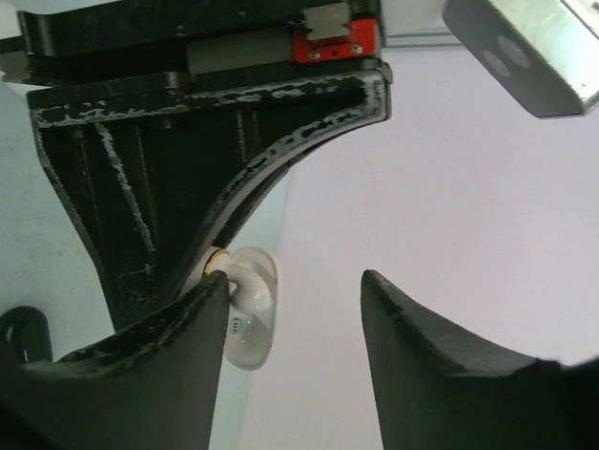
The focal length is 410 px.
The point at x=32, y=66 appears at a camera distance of 10 centimeters.
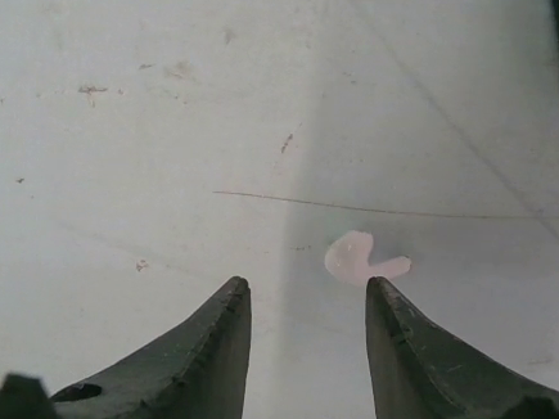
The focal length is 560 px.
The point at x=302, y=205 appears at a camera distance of 18 centimeters.
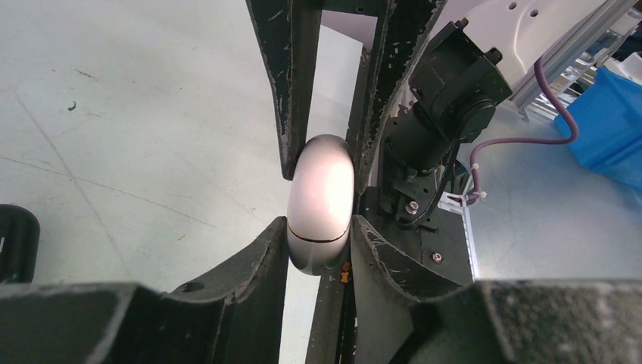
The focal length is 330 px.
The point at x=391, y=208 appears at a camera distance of 33 centimeters.
